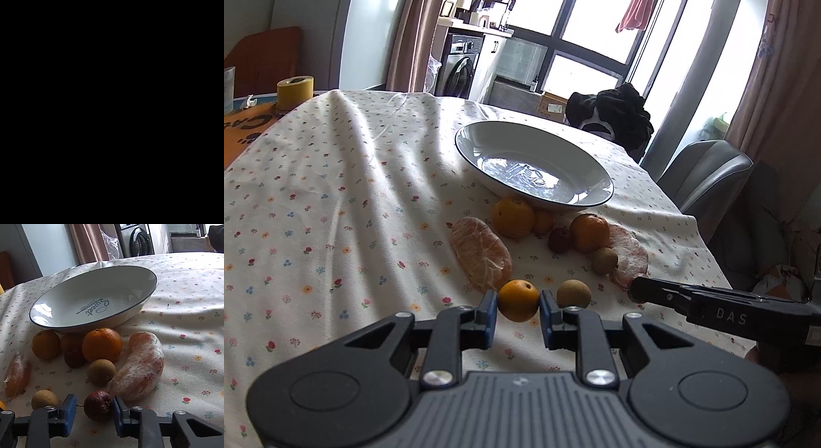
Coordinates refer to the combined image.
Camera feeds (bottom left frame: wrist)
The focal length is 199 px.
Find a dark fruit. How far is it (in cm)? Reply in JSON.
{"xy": [98, 405], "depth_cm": 15.6}
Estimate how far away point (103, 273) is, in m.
0.362
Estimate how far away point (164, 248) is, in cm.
217.1
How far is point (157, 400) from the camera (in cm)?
16.3
